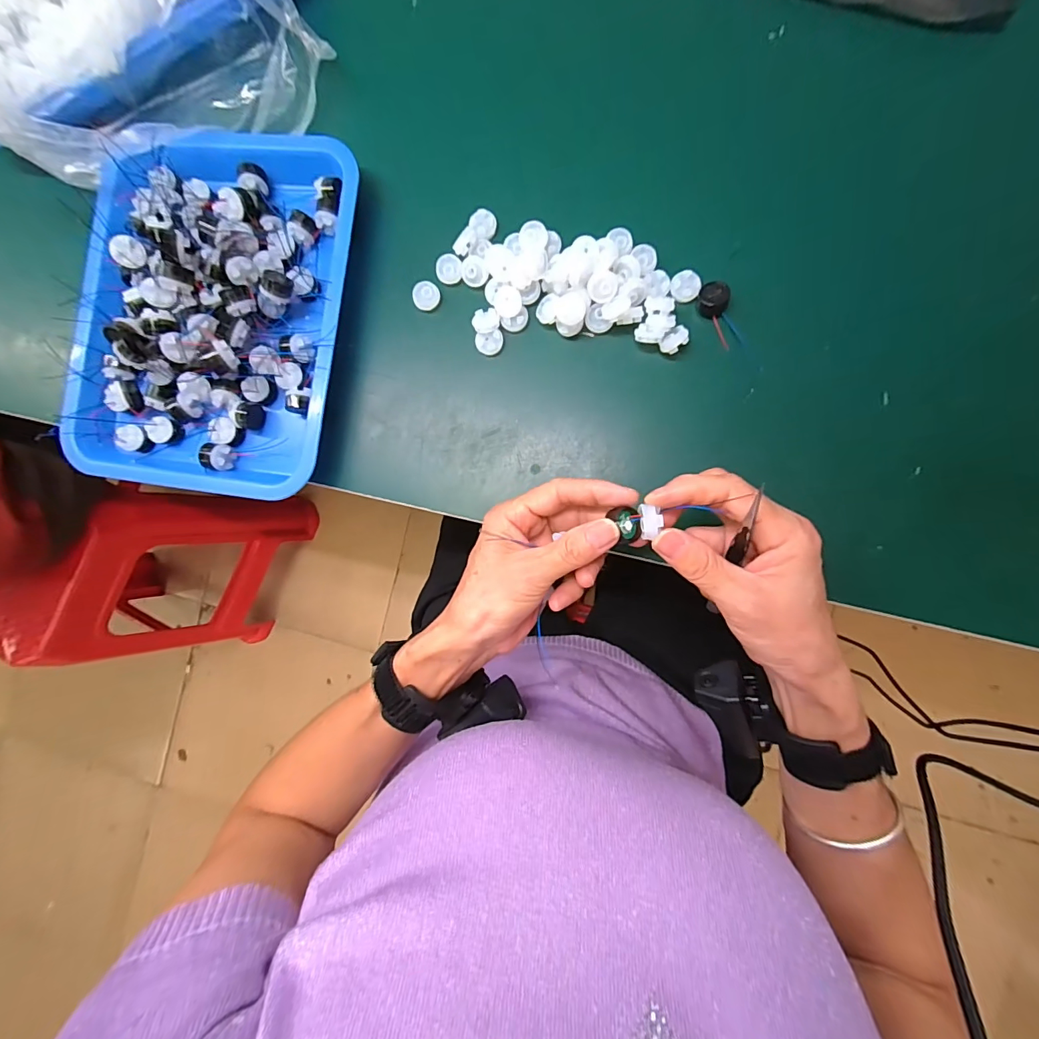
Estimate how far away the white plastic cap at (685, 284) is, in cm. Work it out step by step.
Opposite edges: (686, 269), (686, 303)
True size: about 2.5 cm
Size in pixels = 303 - 269 = 34 px
Focal length: about 440 px
Distance from the camera = focal length * true size / size in pixels = 440 * 2.5 / 34 = 32.4 cm
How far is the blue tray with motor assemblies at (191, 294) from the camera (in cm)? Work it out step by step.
Opposite edges: (240, 134), (183, 491)
True size: about 28.8 cm
Size in pixels = sqrt((240 - 183)^2 + (491 - 134)^2) = 362 px
Distance from the camera = focal length * true size / size in pixels = 440 * 28.8 / 362 = 35.0 cm
